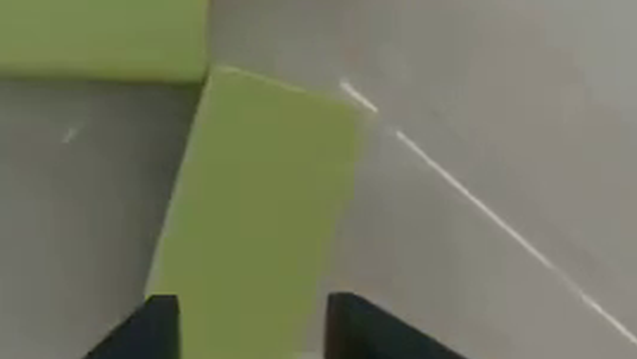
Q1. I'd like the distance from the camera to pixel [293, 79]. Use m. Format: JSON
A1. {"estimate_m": 0.154}

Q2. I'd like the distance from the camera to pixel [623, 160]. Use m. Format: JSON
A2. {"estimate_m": 0.168}

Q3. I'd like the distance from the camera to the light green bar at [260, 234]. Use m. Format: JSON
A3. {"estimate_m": 0.131}

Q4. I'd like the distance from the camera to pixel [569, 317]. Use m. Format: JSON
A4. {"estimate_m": 0.168}

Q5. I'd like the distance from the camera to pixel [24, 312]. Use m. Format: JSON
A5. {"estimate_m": 0.147}

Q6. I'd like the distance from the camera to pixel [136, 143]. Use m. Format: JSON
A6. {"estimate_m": 0.149}

